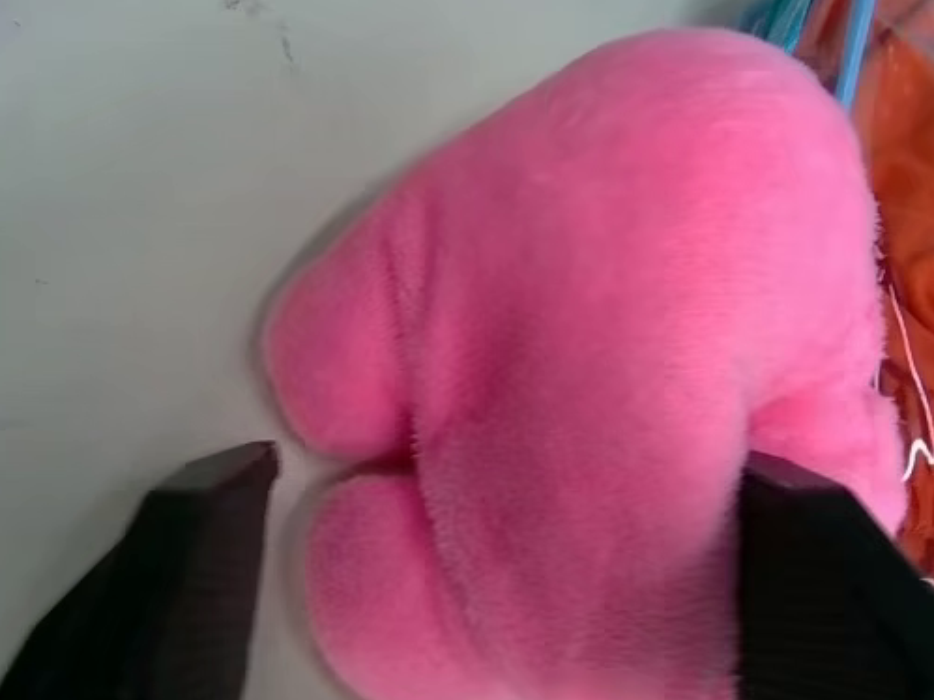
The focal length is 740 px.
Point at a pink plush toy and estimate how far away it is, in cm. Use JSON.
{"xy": [609, 296], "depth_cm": 8.5}
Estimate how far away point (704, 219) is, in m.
0.08
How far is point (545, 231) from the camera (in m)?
0.09
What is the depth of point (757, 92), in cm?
8.5
